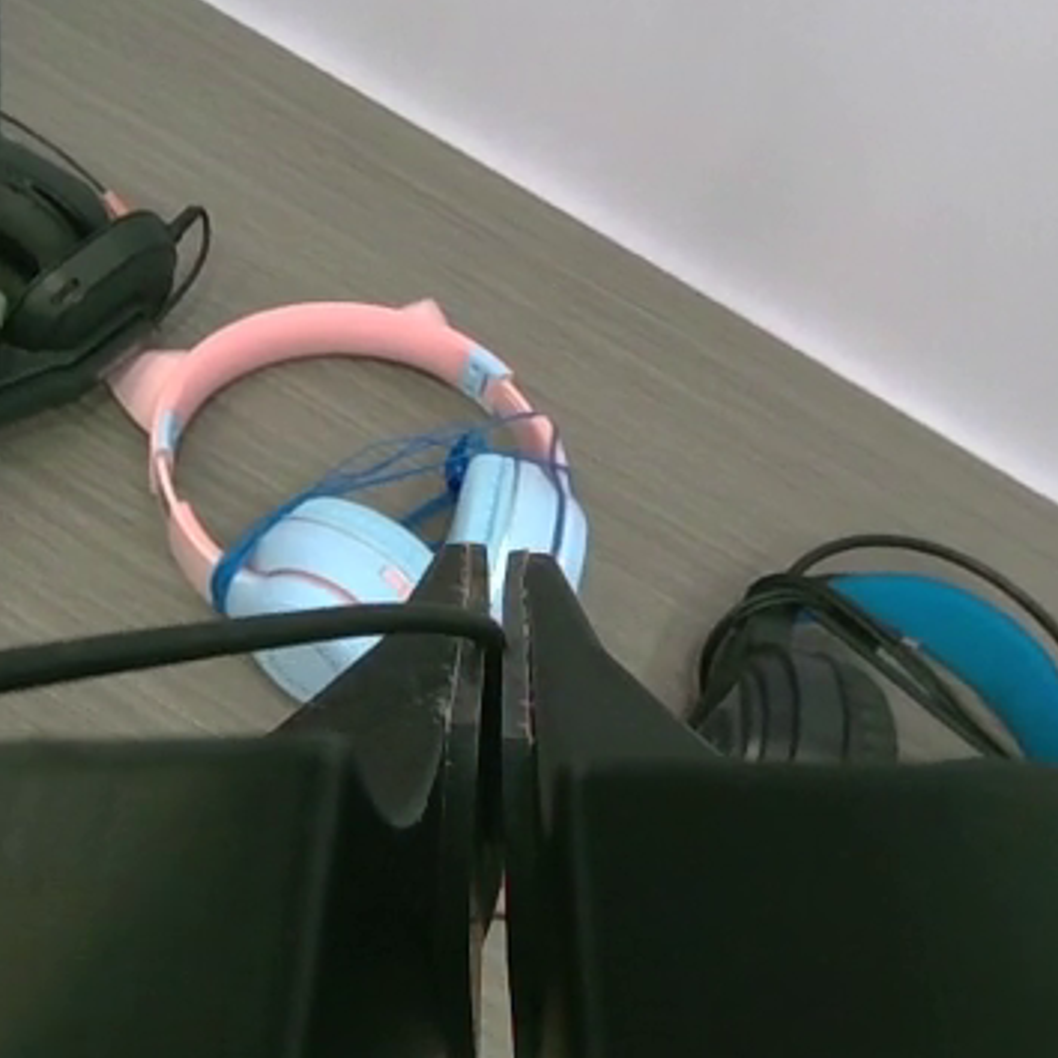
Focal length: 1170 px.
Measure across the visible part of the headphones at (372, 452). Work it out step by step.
True size ~ 17.6 cm
Endpoints: (147, 469), (556, 440)
Apparent size = sqrt((556 - 147)**2 + (469 - 440)**2) = 410 px
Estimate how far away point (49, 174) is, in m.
0.504
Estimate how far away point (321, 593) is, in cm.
42.3
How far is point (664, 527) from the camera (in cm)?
57.8
